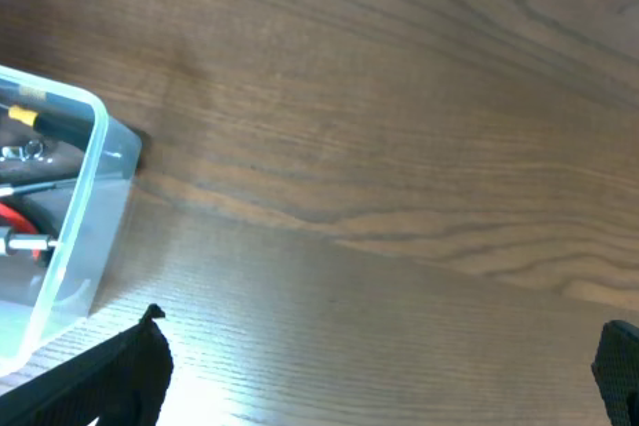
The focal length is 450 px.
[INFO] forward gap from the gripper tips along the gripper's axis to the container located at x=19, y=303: 217 millimeters
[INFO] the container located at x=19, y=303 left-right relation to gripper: left
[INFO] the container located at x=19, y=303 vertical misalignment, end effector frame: 160 millimeters down
